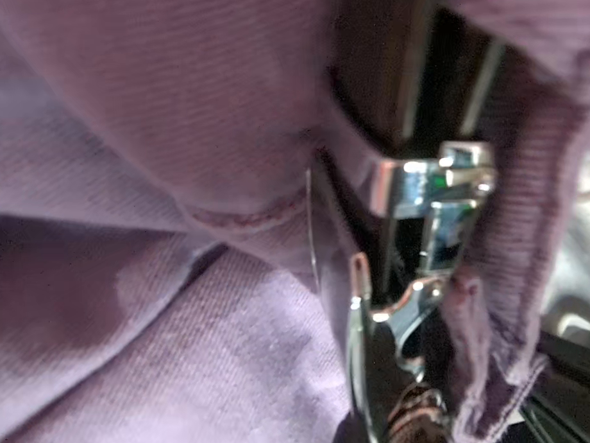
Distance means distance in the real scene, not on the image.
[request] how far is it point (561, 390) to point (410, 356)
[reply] 0.049 metres
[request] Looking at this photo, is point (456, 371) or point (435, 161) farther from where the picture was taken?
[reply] Point (456, 371)
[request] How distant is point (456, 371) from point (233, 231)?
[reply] 0.055 metres
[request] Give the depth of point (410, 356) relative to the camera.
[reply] 0.087 metres
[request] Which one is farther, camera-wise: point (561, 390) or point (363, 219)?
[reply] Point (561, 390)
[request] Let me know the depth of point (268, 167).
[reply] 0.091 metres
